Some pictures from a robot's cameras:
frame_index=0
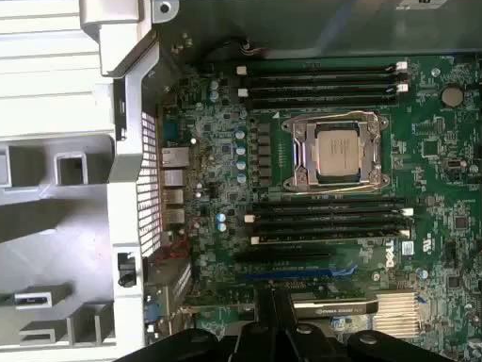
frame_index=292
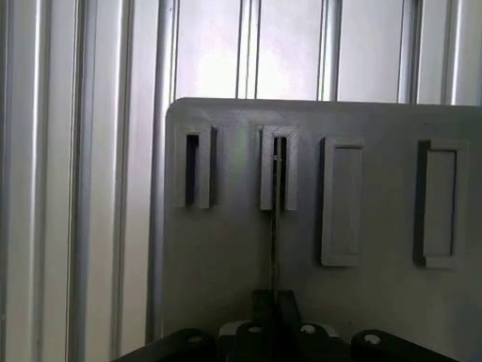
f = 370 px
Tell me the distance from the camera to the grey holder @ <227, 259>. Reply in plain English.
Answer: Seen from the camera, the grey holder @ <227, 259> lies at a depth of 7.0 inches.
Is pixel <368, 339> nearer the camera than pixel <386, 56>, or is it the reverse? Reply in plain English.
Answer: Of pixel <368, 339> and pixel <386, 56>, nearest the camera position is pixel <368, 339>.
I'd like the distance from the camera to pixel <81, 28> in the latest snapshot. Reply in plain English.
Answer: Relative to the camera, pixel <81, 28> in the latest snapshot sits at a depth of 7.2 inches.
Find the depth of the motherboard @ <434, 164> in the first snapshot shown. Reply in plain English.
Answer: From the lens, the motherboard @ <434, 164> in the first snapshot shown is about 13.8 inches away.
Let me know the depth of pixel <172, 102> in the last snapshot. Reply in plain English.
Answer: Pixel <172, 102> in the last snapshot lies at roughly 7.2 inches from the camera.
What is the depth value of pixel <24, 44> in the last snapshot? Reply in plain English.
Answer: From where the picture was taken, pixel <24, 44> in the last snapshot is about 7.2 inches away.
